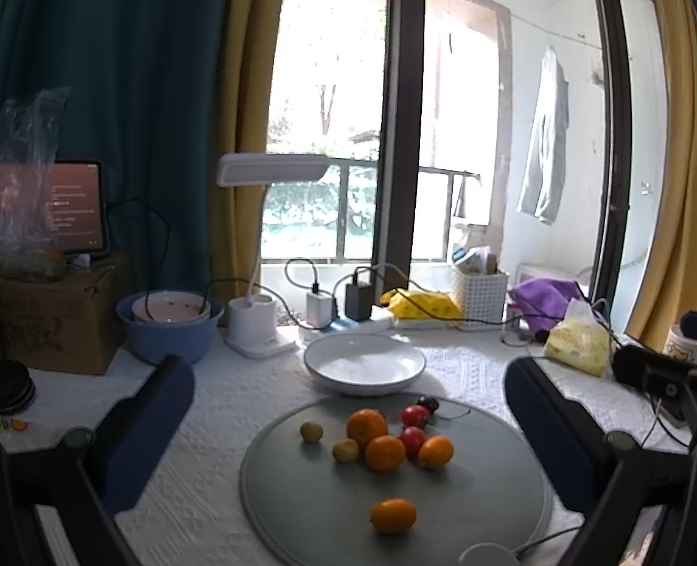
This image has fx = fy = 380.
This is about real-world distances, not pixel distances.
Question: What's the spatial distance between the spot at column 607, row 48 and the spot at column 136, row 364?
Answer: 60.7 in

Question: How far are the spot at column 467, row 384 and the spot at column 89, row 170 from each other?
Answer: 28.0 in

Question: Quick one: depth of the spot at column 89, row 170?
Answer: 20.2 in

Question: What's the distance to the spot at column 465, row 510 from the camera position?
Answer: 11.1 in

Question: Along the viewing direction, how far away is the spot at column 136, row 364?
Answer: 18.9 in

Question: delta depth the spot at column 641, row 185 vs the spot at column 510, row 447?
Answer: 36.0 in

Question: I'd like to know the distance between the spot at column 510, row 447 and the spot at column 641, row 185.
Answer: 63.3 in

